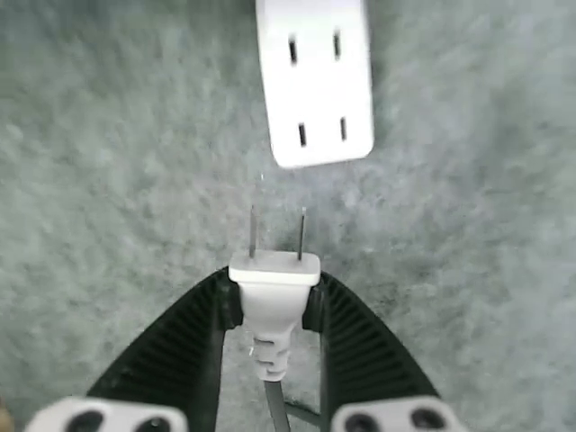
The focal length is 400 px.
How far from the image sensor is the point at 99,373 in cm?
17.9

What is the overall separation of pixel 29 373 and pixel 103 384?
0.423ft

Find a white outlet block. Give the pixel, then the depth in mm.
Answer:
[315,81], 118 mm

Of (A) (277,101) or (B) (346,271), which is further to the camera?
(B) (346,271)

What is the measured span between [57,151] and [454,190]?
0.143 meters

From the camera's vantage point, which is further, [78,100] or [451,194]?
[451,194]

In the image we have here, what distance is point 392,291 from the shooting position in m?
0.171

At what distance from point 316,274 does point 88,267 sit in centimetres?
9.4

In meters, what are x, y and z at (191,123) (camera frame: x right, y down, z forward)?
(-0.035, -0.032, 0.138)

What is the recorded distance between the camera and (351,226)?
158 millimetres

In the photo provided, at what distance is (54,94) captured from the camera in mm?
132

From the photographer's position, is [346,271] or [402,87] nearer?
[402,87]

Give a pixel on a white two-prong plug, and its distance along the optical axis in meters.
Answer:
[272, 274], 0.121 meters

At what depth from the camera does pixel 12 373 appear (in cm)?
17.6

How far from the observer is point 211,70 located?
0.432ft

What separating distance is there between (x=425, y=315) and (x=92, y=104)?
0.153 metres

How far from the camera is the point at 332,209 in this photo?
0.506 feet

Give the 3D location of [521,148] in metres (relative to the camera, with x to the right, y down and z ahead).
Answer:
(0.083, -0.025, 0.149)

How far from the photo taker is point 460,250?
6.51 inches
